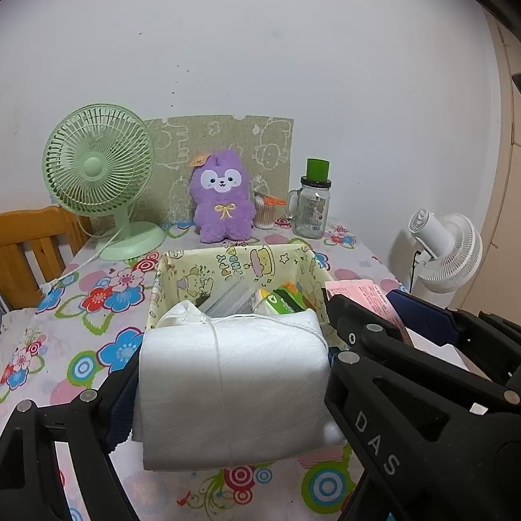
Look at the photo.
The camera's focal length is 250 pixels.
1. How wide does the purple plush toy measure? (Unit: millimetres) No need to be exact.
127 millimetres.
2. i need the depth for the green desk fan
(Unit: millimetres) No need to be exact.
343 millimetres.
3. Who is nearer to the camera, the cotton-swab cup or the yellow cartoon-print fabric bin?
The yellow cartoon-print fabric bin.
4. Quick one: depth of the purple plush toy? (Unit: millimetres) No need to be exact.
510 millimetres.
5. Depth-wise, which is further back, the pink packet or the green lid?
The green lid.
